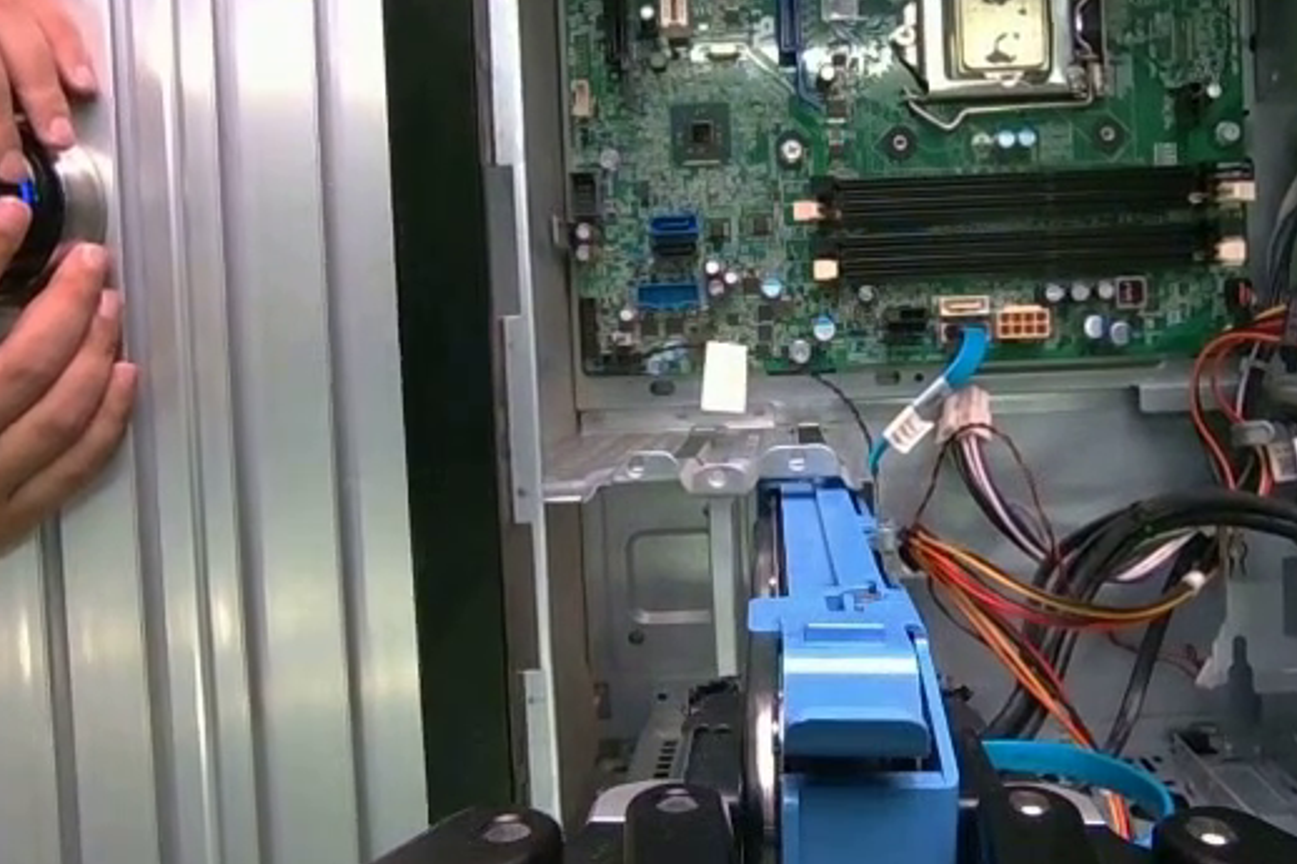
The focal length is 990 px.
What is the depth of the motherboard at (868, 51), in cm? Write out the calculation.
Real span ≈ 24.6 cm
Endpoints: (568, 60), (1243, 41)
Span in pixels = sqrt((1243 - 568)^2 + (60 - 41)^2) = 675 px
Depth = focal length * real span / span in pixels = 990 * 24.6 / 675 = 36.1 cm
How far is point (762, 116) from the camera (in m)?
0.359
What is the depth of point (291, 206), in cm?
38.0
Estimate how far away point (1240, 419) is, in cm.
34.0
